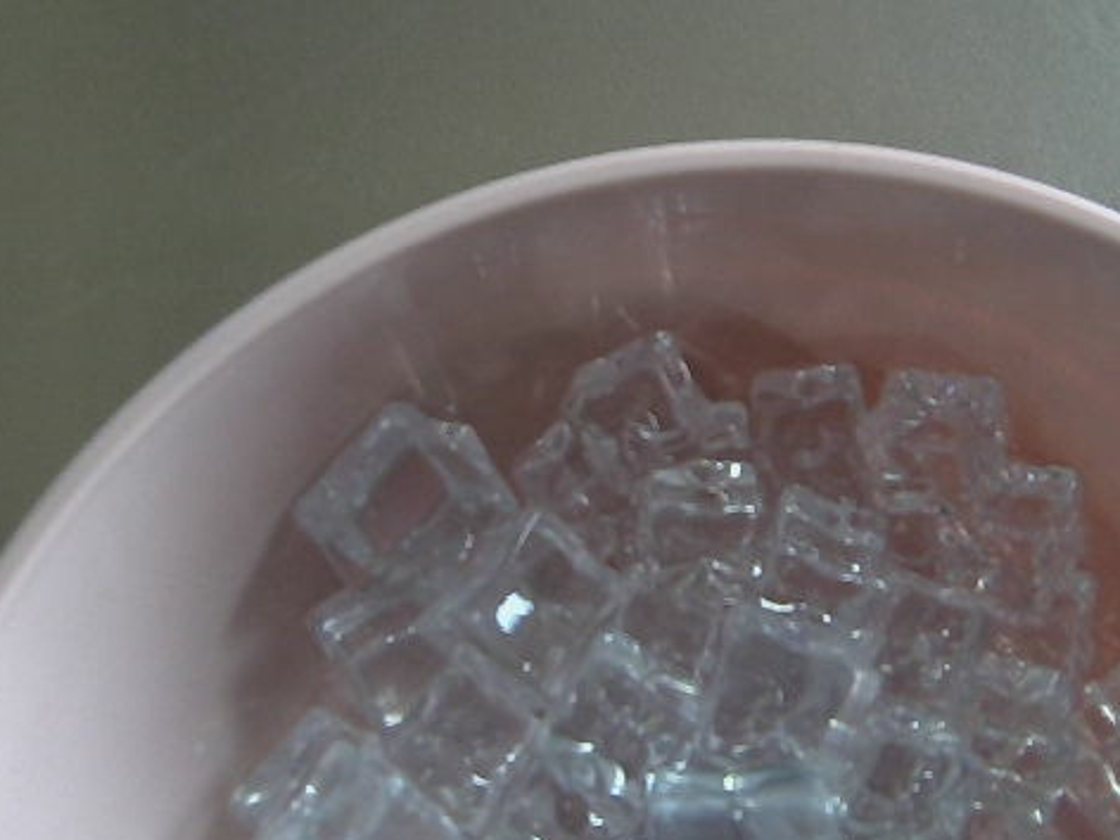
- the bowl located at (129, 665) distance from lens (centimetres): 15.0
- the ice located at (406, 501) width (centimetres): 3.1
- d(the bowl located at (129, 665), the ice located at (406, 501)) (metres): 0.046
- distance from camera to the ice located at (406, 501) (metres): 0.179
